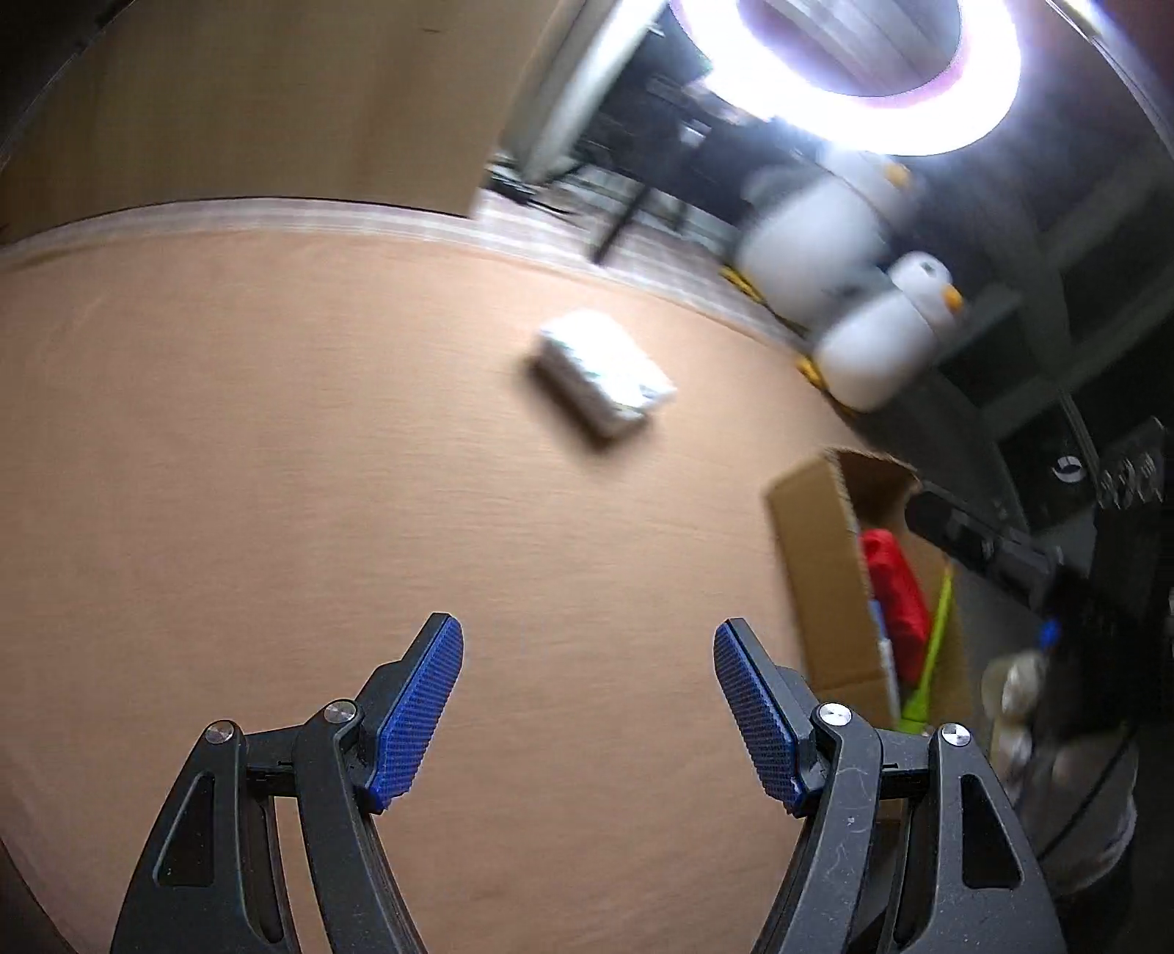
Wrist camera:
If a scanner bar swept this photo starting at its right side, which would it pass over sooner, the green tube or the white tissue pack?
The green tube
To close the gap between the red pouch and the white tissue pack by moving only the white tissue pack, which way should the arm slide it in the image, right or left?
Right
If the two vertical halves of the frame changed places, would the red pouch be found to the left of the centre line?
Yes
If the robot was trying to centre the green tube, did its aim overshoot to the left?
Yes
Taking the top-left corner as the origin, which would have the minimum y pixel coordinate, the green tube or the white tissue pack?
The white tissue pack
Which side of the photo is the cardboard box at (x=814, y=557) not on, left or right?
Left
